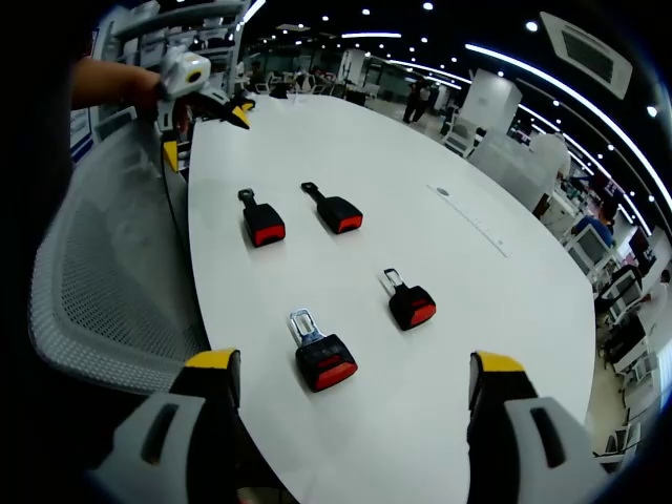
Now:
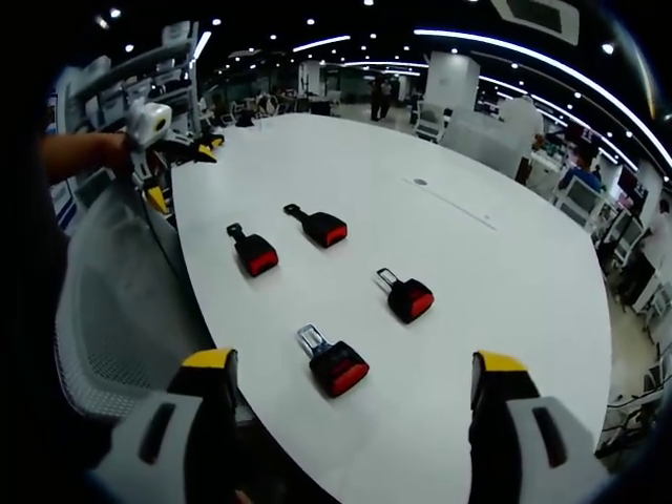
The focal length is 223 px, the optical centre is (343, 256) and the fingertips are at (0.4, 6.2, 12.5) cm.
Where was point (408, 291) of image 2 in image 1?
[412, 298]
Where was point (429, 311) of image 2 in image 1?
[429, 322]
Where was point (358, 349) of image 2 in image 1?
[350, 346]
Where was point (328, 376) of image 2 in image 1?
[313, 368]
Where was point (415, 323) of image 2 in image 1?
[412, 332]
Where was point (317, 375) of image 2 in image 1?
[302, 366]
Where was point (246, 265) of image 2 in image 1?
[251, 233]
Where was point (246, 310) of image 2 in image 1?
[241, 281]
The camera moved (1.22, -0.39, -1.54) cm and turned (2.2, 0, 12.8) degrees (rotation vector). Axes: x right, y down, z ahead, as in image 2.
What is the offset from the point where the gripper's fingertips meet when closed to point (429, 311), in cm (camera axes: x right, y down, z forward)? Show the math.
Same point in image 1: (429, 322)
Lens distortion: too large to triangulate
Depth by eye ≈ 28.1 cm
Right of the camera ≈ 11.8 cm
Down from the camera ≈ 7.4 cm
From the fingertips = (right, down, depth) − fingertips = (11.8, 7.4, 28.1) − (0.4, 6.2, 12.5) = (11.4, 1.2, 15.6) cm
Between the fingers? no
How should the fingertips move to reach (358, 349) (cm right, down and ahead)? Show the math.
Same point in image 1: (350, 346)
Lens distortion: too large to triangulate
Depth by eye ≈ 24.2 cm
Right of the camera ≈ 1.8 cm
Down from the camera ≈ 10.7 cm
From the fingertips = (right, down, depth) − fingertips = (1.8, 10.7, 24.2) − (0.4, 6.2, 12.5) = (1.4, 4.5, 11.7) cm
Between the fingers? no
